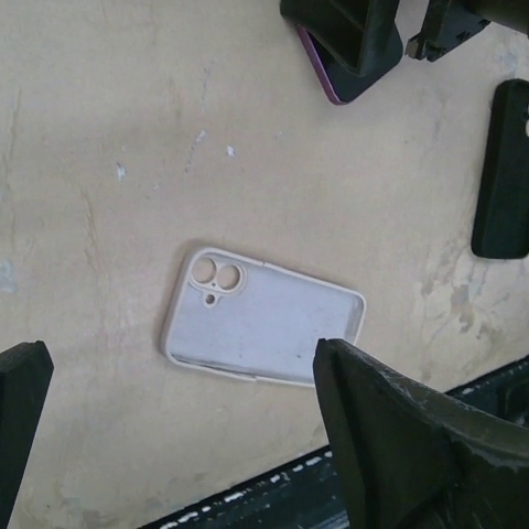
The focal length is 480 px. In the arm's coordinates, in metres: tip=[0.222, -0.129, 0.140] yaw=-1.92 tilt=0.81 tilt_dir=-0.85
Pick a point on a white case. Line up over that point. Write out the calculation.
White case: pixel (247, 336)
Going straight down, the gripper lands at: (86, 283)
Gap right in the picture ≈ 0.107 m
Gap up in the picture ≈ -0.044 m
Picture right, in the arm's axes = (cos(yaw), sin(yaw)) = (cos(-1.92), sin(-1.92)) = (-0.342, -0.940)
Picture up, in the arm's axes = (-sin(yaw), cos(yaw)) = (0.940, -0.342)
Move = gap right * picture right + gap up * picture up = 0.107 * (-0.342, -0.940) + (-0.044) * (0.940, -0.342) = (-0.078, -0.086) m
Goal = tip + move = (0.222, -0.129) + (-0.078, -0.086) = (0.144, -0.215) m
Length of the move = sqrt((-0.078)^2 + (-0.086)^2) = 0.116 m
Lined up before the move (within 0.02 m)? 0.116 >= 0.02, so no
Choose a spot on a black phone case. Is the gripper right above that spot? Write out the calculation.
Black phone case: pixel (517, 153)
Going straight down, the gripper lands at: (86, 283)
Gap right in the picture ≈ 0.377 m
Gap up in the picture ≈ 0.088 m
Picture right, in the arm's axes = (cos(yaw), sin(yaw)) = (cos(-1.92), sin(-1.92)) = (-0.342, -0.940)
Picture up, in the arm's axes = (-sin(yaw), cos(yaw)) = (0.940, -0.342)
Move = gap right * picture right + gap up * picture up = 0.377 * (-0.342, -0.940) + 0.088 * (0.940, -0.342) = (-0.046, -0.384) m
Goal = tip + move = (0.222, -0.129) + (-0.046, -0.384) = (0.176, -0.513) m
Length of the move = sqrt((-0.046)^2 + (-0.384)^2) = 0.387 m
Lined up (within 0.02 m)? 0.387 >= 0.02, so no
